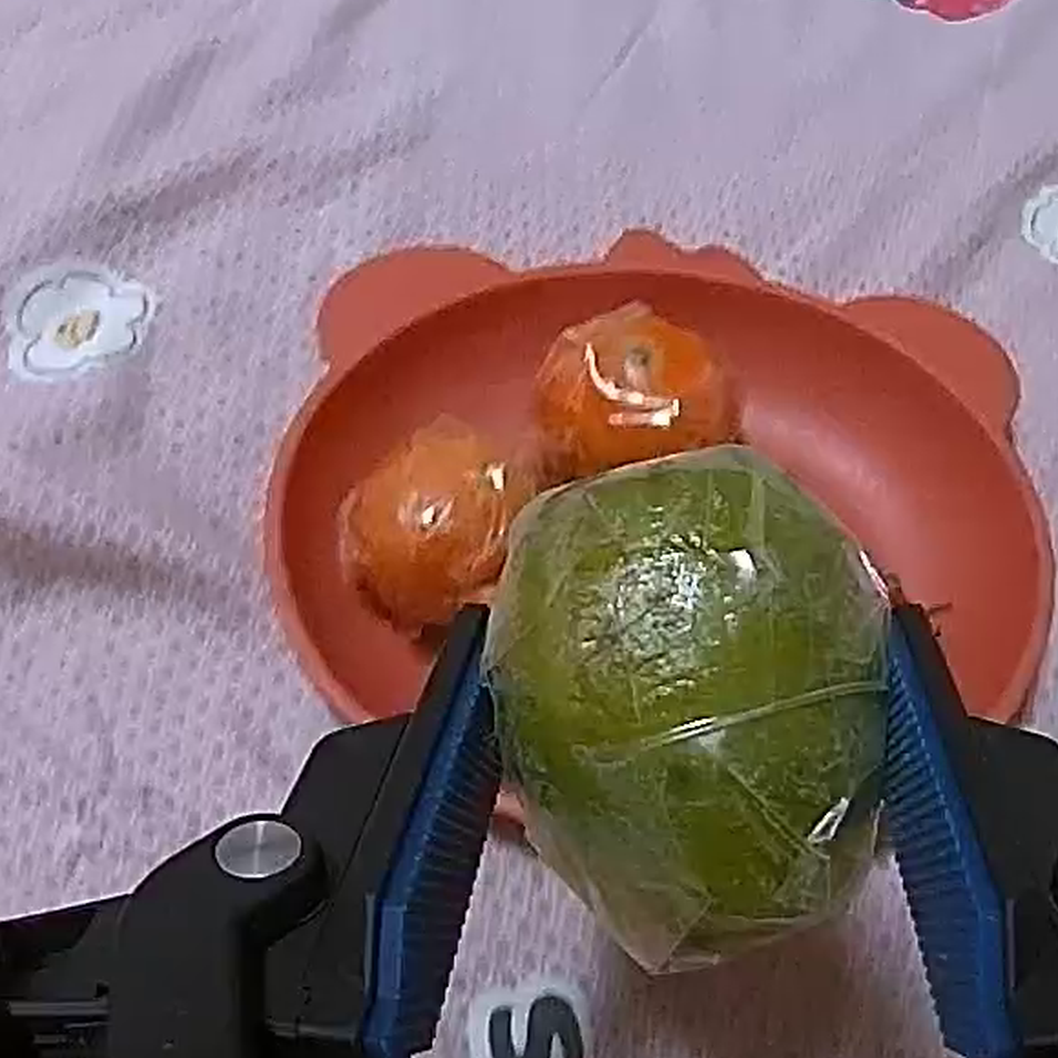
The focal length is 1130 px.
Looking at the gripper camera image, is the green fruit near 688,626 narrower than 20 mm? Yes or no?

no

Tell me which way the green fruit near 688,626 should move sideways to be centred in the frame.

left

